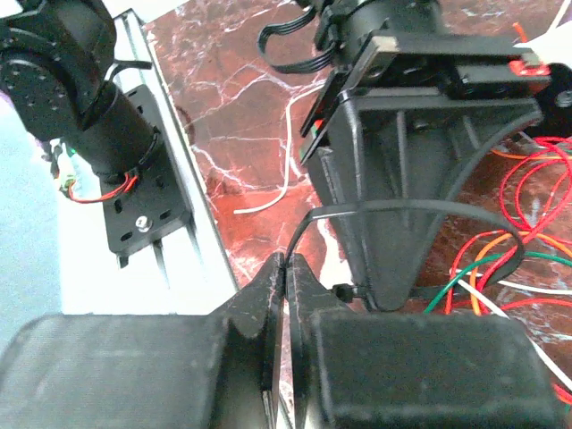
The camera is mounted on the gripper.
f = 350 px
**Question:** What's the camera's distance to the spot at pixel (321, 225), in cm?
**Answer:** 23.6

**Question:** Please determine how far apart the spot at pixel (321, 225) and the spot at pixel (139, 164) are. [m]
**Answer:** 0.168

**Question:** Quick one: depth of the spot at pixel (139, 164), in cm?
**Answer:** 29.7

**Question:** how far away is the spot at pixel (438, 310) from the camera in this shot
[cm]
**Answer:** 18.7

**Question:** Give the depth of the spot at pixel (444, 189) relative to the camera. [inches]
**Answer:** 5.8

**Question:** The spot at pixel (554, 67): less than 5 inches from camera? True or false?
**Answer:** false

